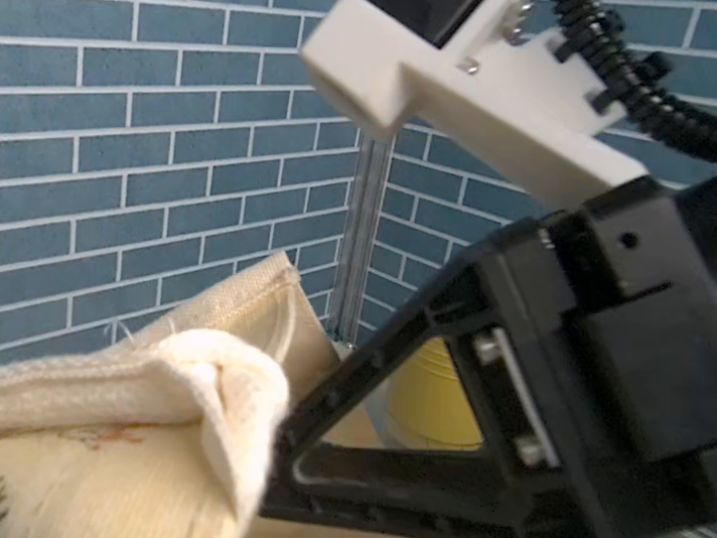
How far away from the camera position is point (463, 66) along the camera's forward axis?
0.575 ft

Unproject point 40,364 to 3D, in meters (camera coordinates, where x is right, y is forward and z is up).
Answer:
(-0.051, 0.101, -0.015)

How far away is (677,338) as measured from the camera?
0.476 ft

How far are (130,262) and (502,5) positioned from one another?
24.86 inches

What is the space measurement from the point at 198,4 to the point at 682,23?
1.599 feet

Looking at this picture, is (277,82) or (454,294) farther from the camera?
(277,82)

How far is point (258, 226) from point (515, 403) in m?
0.740

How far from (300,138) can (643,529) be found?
2.557 feet

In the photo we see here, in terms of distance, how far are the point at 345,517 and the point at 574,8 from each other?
0.122m

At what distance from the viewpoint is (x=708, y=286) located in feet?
0.482

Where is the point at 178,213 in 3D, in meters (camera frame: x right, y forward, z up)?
(-0.211, 0.766, 0.059)

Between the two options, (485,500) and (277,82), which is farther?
(277,82)

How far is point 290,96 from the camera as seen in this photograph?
0.857 m

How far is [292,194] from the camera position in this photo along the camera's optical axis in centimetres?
91.8

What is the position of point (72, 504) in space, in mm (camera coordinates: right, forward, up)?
(-35, 78, -28)

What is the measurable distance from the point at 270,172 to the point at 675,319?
2.479ft

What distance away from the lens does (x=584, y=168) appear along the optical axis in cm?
17.3

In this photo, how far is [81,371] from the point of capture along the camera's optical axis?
3.80 inches

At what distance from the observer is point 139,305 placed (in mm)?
760

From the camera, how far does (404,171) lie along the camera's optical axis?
3.258ft
